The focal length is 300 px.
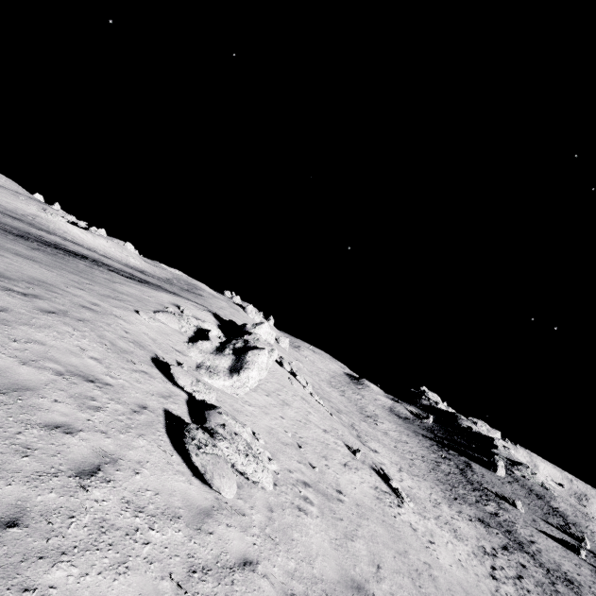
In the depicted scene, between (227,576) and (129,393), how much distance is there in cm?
469

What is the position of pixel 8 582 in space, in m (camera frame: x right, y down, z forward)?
(-2.88, 2.84, 3.00)

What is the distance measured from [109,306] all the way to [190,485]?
874 centimetres

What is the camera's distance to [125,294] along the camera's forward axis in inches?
605

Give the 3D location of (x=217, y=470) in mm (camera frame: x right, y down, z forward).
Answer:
(-1765, 3819, 6636)

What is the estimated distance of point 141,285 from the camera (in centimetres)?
2002

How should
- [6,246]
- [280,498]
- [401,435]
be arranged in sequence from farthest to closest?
[401,435], [6,246], [280,498]

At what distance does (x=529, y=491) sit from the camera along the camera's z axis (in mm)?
58071

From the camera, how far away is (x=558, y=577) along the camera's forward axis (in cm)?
2603

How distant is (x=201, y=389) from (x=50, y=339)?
4.53m

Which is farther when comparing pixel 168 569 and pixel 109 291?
pixel 109 291

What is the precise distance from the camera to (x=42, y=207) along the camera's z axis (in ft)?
139

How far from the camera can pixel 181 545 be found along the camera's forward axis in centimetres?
489

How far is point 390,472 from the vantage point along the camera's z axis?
25625mm

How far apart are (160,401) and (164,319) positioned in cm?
734

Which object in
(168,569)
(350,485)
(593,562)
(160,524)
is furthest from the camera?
(593,562)

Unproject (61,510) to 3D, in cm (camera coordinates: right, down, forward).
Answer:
(-314, 284, 401)

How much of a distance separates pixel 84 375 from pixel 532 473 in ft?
294

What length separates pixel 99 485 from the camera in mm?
4723

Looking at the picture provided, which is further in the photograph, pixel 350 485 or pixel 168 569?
pixel 350 485

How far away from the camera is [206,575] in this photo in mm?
4724

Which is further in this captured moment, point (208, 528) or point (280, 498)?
point (280, 498)

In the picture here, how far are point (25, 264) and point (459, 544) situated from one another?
2800 centimetres
